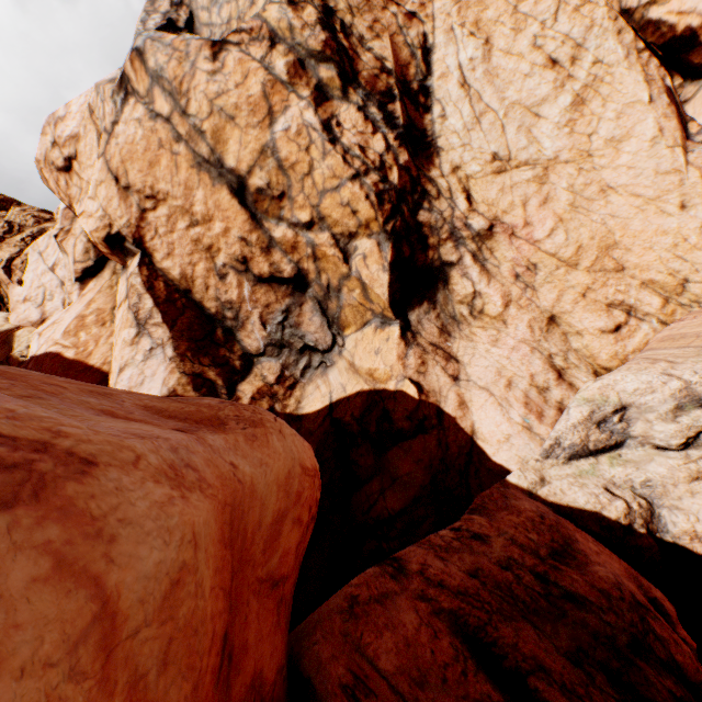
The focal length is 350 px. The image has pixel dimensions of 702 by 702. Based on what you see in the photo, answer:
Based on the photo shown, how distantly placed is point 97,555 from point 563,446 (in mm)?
10902

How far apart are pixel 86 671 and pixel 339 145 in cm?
1485

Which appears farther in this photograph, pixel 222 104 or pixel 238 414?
pixel 222 104

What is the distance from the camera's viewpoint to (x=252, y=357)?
16594mm

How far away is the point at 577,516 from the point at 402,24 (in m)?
19.3

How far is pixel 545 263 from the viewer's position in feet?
45.0

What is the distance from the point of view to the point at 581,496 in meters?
9.06

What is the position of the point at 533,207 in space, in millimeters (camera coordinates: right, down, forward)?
(7353, -5764, 14133)

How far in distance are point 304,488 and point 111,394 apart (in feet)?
12.2

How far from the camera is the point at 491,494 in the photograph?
8555mm

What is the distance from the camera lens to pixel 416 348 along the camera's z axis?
13.7 meters

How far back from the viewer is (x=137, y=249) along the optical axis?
16.2 m

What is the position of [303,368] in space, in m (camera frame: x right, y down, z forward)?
(-2.30, 0.82, 16.91)

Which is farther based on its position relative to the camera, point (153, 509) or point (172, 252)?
point (172, 252)

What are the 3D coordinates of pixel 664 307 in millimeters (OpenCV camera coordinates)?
(11271, -1559, 12633)

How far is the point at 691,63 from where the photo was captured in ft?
47.3

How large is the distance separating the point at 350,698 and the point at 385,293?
11782 mm

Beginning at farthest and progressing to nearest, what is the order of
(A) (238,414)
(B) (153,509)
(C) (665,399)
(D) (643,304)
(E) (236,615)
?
(D) (643,304) > (C) (665,399) > (A) (238,414) > (E) (236,615) > (B) (153,509)

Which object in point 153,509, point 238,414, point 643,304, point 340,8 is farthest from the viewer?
point 340,8

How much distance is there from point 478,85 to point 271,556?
18.6 meters

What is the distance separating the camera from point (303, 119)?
43.1 feet

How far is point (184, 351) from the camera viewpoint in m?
15.1

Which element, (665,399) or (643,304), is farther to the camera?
(643,304)
